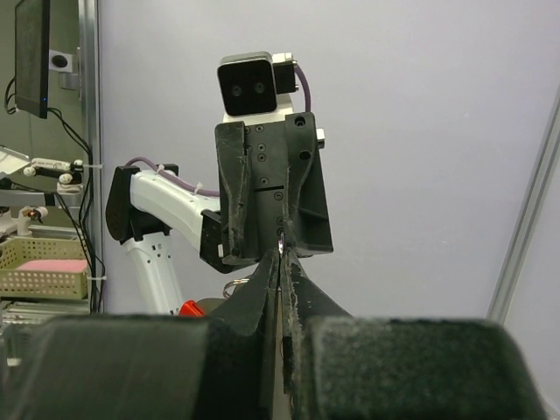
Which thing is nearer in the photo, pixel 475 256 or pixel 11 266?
pixel 475 256

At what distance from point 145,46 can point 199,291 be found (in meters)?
0.555

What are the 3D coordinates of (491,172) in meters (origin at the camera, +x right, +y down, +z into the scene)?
(0.497, -0.098, 0.809)

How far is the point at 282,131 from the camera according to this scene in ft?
0.787

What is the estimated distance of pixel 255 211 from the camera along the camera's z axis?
0.755ft

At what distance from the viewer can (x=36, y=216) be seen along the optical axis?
3.948 feet

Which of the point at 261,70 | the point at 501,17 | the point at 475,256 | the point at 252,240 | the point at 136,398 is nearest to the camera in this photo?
the point at 136,398

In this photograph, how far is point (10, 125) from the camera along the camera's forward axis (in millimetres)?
2083

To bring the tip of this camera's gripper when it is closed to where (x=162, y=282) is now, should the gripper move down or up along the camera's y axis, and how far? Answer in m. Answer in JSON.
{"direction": "down", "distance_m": 0.085}

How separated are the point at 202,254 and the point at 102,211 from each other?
492 mm

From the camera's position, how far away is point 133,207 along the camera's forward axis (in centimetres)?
50.3

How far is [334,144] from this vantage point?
76.8 centimetres

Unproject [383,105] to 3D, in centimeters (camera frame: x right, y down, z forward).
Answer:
(22.2, -23.9, 75.2)

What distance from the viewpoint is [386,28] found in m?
0.709

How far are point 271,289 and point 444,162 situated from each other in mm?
805

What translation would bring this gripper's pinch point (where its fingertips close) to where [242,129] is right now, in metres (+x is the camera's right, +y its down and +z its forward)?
(-0.027, -0.076, 0.087)

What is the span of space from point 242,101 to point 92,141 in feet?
1.910

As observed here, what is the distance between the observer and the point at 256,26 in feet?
2.270

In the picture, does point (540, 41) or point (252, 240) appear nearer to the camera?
point (252, 240)

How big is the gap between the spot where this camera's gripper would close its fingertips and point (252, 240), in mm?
75

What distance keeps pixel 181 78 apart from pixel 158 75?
0.046 metres

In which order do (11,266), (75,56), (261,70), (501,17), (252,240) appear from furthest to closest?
(11,266) → (501,17) → (75,56) → (261,70) → (252,240)

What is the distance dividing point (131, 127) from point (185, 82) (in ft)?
0.488

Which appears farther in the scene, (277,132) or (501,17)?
(501,17)

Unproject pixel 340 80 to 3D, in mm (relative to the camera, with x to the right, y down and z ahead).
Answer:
(124, -285, 732)

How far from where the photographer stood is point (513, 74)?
2.469 ft

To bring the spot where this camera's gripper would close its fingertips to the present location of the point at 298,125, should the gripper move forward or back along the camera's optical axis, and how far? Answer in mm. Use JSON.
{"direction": "forward", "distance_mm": 86}
